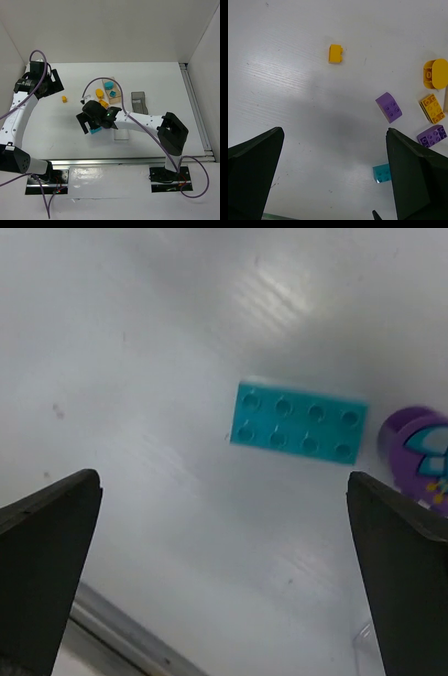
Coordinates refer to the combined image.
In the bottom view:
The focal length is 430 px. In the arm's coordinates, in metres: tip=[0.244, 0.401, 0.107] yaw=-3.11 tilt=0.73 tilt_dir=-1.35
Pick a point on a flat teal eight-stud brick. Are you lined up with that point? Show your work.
Flat teal eight-stud brick: pixel (300, 421)
Going straight down, the gripper lands at: (250, 443)
Offset right in the image: about 0.024 m
Offset up in the image: about 0.011 m
Image right, in the arm's axes = (cos(yaw), sin(yaw)) = (cos(-3.11), sin(-3.11)) = (-1.000, -0.032)
Image up, in the arm's axes = (-sin(yaw), cos(yaw)) = (0.032, -1.000)
Move = offset right * image right + offset up * image up = 0.024 * (-1.000, -0.032) + 0.011 * (0.032, -1.000) = (-0.024, -0.012) m
Target = tip + move = (0.244, 0.401) + (-0.024, -0.012) = (0.220, 0.389) m
Length of the move = sqrt((-0.024)^2 + (-0.012)^2) = 0.027 m
Lined up (within 0.02 m)? 0.027 >= 0.02, so no
